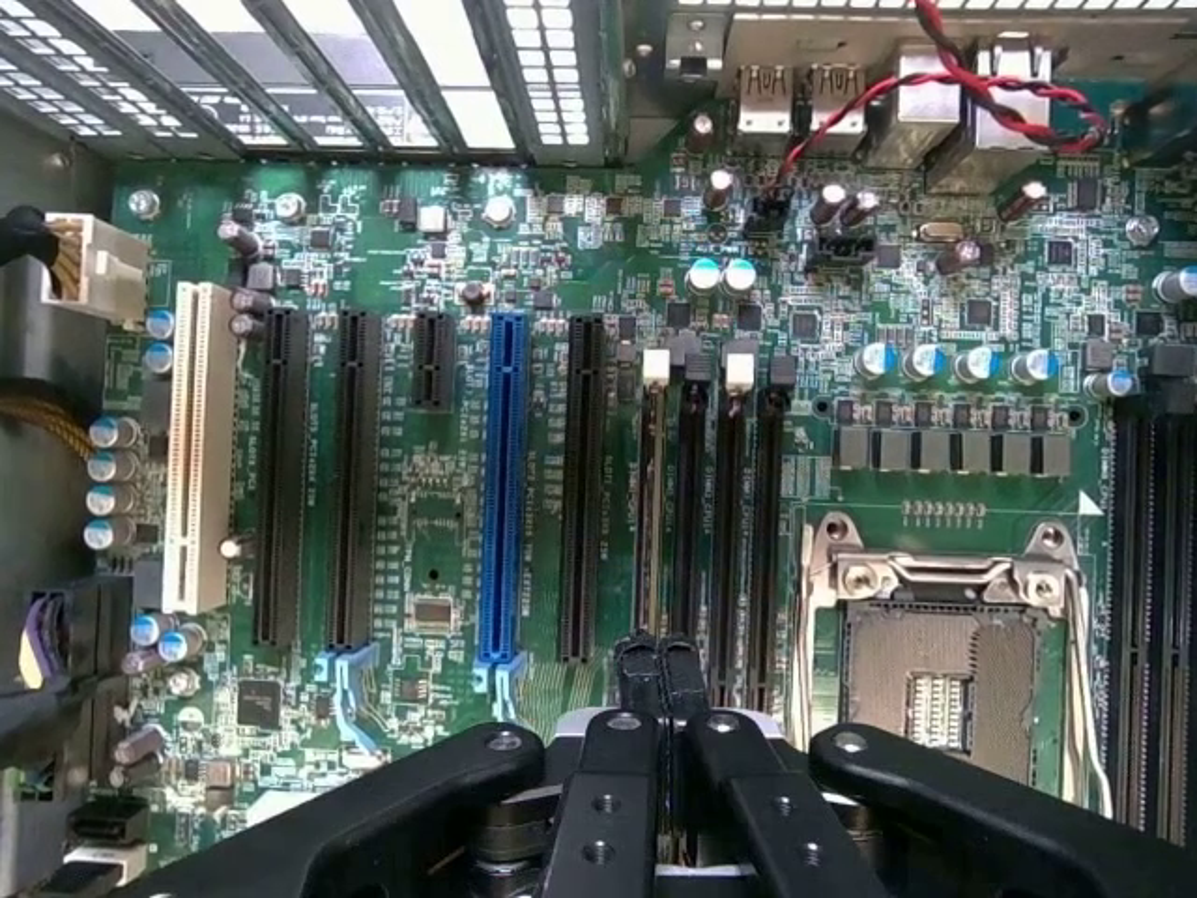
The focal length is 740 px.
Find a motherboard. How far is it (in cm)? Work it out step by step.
Location: (483, 421)
Endpoints: (113, 503), (1114, 448)
Apparent size = √((1114 − 113)² + (503 − 448)²) = 1003 px
True size ≈ 26.7 cm
Distance from the camera = focal length × true size / apparent size = 740 × 26.7 / 1003 = 19.7 cm
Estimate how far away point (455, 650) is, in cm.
19.8
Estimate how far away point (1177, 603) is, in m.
0.187
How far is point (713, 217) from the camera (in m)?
0.197
